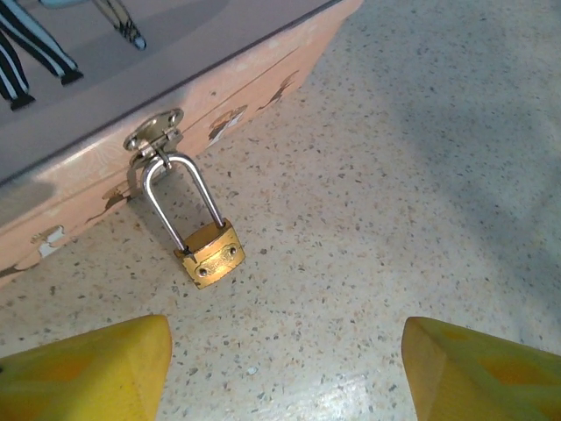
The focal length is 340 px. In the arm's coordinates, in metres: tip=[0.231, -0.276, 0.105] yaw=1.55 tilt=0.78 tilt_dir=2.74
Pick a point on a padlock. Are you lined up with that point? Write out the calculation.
Padlock: at (210, 253)
Where the gripper would land if it went straight down: (225, 315)
Offset right in the image ≈ -0.012 m
Offset up in the image ≈ 0.030 m
Image right, in the arm's axes = (cos(yaw), sin(yaw)) = (cos(1.55), sin(1.55)) = (0.021, 1.000)
Image up, in the arm's axes = (-sin(yaw), cos(yaw)) = (-1.000, 0.021)
Move = offset right · image right + offset up · image up = -0.012 · (0.021, 1.000) + 0.030 · (-1.000, 0.021) = (-0.030, -0.011) m
Target = tip + move = (0.231, -0.276) + (-0.030, -0.011) = (0.201, -0.287) m
Distance to move = √((-0.030)² + (-0.011)²) = 0.032 m
Lined up (within 0.02 m)? 0.032 ≥ 0.02, so no
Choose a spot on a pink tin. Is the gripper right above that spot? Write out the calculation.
Pink tin: at (105, 79)
Where the gripper would land if it went straight down: (225, 315)
Offset right in the image ≈ -0.055 m
Offset up in the image ≈ 0.073 m
Image right, in the arm's axes = (cos(yaw), sin(yaw)) = (cos(1.55), sin(1.55)) = (0.021, 1.000)
Image up, in the arm's axes = (-sin(yaw), cos(yaw)) = (-1.000, 0.021)
Move = offset right · image right + offset up · image up = -0.055 · (0.021, 1.000) + 0.073 · (-1.000, 0.021) = (-0.074, -0.053) m
Target = tip + move = (0.231, -0.276) + (-0.074, -0.053) = (0.157, -0.329) m
Distance to move = √((-0.074)² + (-0.053)²) = 0.091 m
Lined up (within 0.02 m)? 0.091 ≥ 0.02, so no
